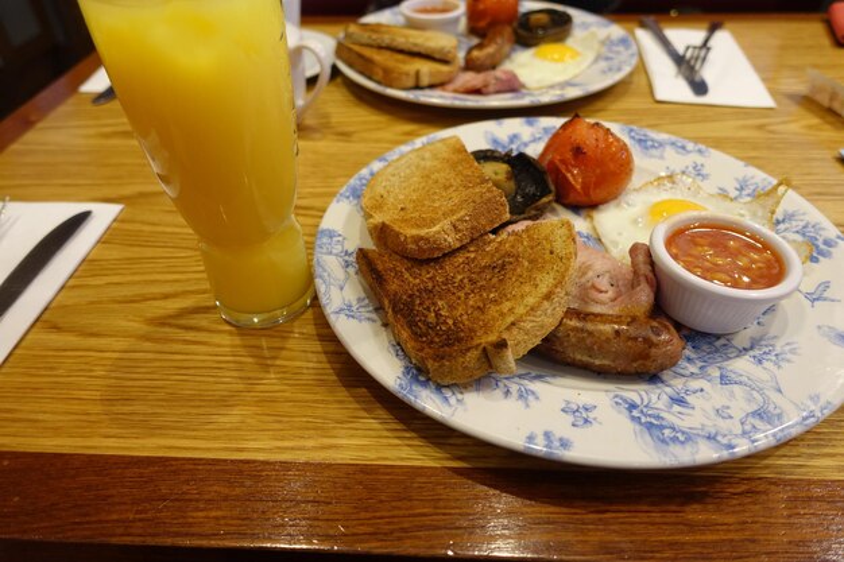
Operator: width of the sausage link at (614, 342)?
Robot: 3.0 cm
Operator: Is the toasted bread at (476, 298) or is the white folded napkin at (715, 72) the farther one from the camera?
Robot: the white folded napkin
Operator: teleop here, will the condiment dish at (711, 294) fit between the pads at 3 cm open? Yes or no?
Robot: no
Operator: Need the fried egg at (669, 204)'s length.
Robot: 13.7 cm
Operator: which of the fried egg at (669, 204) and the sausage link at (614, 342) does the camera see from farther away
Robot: the fried egg
